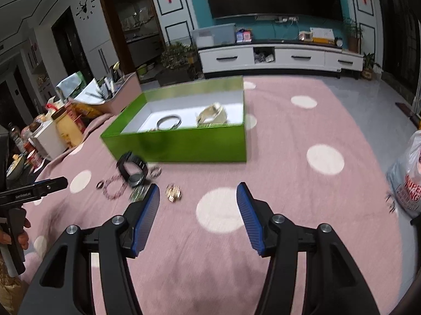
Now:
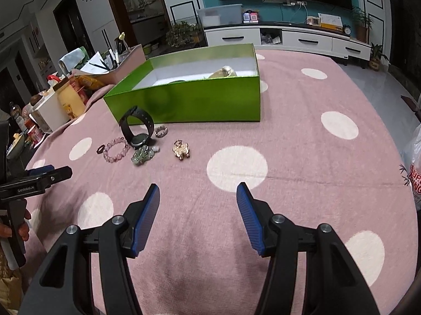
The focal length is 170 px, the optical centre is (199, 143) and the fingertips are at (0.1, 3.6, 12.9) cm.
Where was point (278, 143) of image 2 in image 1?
[262, 184]
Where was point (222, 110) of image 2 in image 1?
[211, 153]
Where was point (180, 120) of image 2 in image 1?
[173, 160]
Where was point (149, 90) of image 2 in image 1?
[142, 134]
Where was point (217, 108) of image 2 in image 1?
[206, 151]
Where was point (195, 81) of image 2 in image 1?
[184, 129]
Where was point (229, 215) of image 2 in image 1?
[216, 252]
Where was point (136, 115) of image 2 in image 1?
[131, 160]
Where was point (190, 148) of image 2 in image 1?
[182, 190]
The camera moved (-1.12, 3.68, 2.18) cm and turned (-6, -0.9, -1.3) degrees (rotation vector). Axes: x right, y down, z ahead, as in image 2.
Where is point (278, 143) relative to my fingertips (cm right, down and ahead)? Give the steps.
In image 1: (262, 184)
Lens distortion: too large to triangulate
Estimated depth ≈ 20.7 cm
Right of the camera ≈ 10.5 cm
Down from the camera ≈ -0.1 cm
Offset = (right, down, depth) − fingertips = (10.5, -0.1, 20.7) − (0.1, 3.6, 12.9) = (10.4, -3.7, 7.8) cm
If I closed now, would that point be between the fingertips? no
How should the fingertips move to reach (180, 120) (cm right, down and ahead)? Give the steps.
In image 1: (173, 160)
Lens distortion: small
With the camera's turn undone = (173, 160) rotated by (6, 0.9, 1.3) degrees = (176, 142)
Parallax in y = 142 − 120 = 22 px
Pixels from centre = 142 − 143 = -1 px
Depth = (focal length × move down − pixels from centre × move ahead) ÷ parallax = (170 × 3.68 − (-1) × 2.18) ÷ 22 = (625.6 − (-2.18)) ÷ 22 = 627.78 ÷ 22 = 28.5 cm
Right of the camera = (x − centre x) × depth ÷ focal length = (180 − 199) × 28.5 ÷ 170 = -3.2 cm
Down from the camera = (y − centre y) × depth ÷ focal length = (120 − 143) × 28.5 ÷ 170 = -3.9 cm
Offset = (right, down, depth) − fingertips = (-3.2, -3.9, 28.5) − (0.1, 3.6, 12.9) = (-3.3, -7.5, 15.6) cm
If I closed now, would that point be between the fingertips? no
